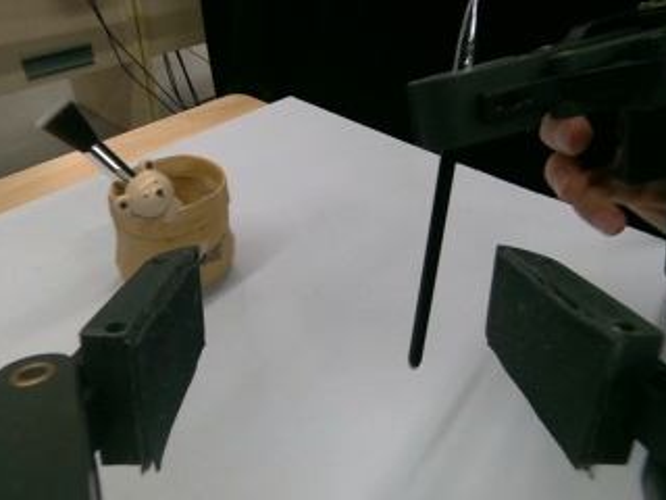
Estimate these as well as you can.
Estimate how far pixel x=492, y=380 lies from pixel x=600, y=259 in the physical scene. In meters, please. 0.175 m
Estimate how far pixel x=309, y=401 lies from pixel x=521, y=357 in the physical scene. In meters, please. 0.193 m
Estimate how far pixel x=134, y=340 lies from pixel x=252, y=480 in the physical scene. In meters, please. 0.199 m
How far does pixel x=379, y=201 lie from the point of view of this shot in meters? The camera is 0.434 m from pixel x=379, y=201.
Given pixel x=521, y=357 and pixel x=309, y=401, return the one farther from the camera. The more distant is pixel x=309, y=401.
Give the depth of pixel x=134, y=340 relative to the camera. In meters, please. 0.062 m.
